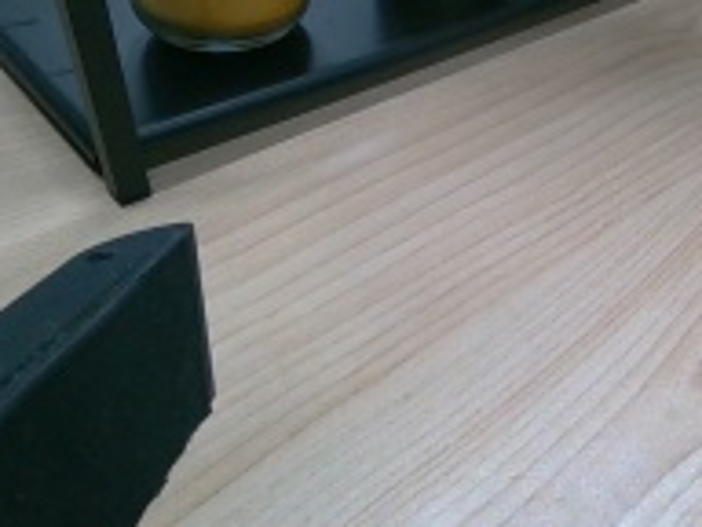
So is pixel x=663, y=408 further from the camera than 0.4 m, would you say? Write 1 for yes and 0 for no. 0
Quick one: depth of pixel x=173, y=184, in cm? 27.5 cm.
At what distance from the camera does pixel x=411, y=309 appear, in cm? That's 22.6 cm.
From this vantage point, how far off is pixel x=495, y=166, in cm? Roughly 27.8 cm.
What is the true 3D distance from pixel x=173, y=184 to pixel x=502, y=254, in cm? Straight line: 11.1 cm.
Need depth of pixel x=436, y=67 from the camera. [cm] About 32.9 cm from the camera.
